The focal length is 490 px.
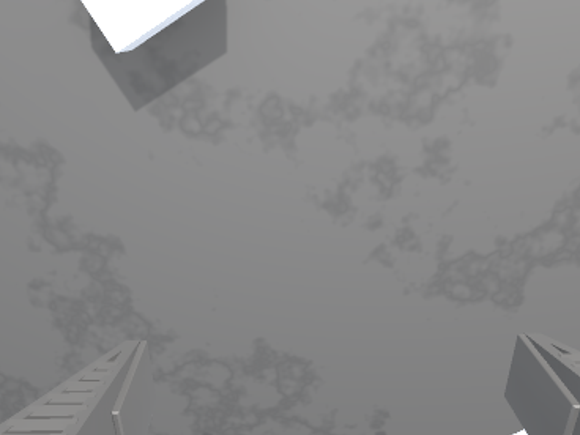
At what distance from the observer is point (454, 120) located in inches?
7.84

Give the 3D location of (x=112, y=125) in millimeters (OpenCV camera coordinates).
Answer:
(-70, -36, 194)

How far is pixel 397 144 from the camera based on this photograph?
0.661 ft

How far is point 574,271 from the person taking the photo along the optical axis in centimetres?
22.5

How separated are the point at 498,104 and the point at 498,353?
4.67 inches

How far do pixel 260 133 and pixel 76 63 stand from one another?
7.4 centimetres

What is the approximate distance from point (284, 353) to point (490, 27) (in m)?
0.16

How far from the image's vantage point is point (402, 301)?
0.746 feet

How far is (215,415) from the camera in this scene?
0.25 meters

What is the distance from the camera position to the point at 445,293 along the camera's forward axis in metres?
0.23

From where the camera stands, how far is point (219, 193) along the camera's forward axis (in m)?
0.21

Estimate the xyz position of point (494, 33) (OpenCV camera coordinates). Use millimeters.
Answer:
(74, -67, 189)

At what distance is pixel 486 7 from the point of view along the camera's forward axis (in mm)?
185

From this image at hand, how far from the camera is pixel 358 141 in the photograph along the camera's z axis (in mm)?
200

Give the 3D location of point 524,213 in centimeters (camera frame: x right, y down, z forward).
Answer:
(9.9, -0.1, 21.4)
